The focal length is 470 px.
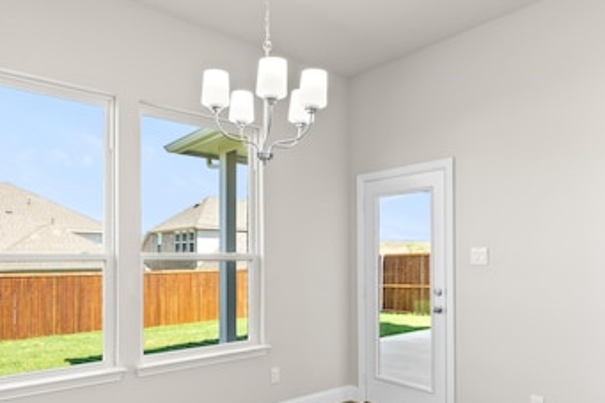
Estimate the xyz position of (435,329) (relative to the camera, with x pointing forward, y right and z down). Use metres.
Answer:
(3.71, 1.05, 1.03)

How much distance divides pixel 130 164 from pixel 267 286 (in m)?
1.44

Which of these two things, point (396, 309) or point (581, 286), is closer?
point (581, 286)

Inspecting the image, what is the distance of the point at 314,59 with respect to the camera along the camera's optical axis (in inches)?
167

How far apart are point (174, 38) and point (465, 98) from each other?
7.16 ft

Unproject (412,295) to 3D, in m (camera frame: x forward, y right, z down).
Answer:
(3.93, 0.91, 0.81)

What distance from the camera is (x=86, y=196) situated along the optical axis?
9.62ft

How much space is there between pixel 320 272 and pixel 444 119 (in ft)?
5.30

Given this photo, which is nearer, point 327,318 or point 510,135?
point 510,135

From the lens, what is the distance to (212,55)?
3587 mm

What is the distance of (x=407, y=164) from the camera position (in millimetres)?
4035

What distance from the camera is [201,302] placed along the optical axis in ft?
11.2

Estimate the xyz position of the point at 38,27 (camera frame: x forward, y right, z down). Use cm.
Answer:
(279, -157, -101)

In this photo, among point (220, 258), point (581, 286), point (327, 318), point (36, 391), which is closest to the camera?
point (36, 391)

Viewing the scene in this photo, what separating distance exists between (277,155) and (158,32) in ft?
4.15

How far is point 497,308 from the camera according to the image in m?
3.35

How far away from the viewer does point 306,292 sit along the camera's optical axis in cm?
405

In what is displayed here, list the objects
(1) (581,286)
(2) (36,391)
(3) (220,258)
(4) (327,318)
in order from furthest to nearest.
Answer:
(4) (327,318)
(3) (220,258)
(1) (581,286)
(2) (36,391)

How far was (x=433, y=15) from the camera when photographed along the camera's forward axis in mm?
3534

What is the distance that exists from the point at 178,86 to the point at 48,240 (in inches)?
54.6

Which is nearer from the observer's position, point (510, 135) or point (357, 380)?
point (510, 135)

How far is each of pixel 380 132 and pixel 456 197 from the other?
0.97m

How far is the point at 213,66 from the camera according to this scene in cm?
358
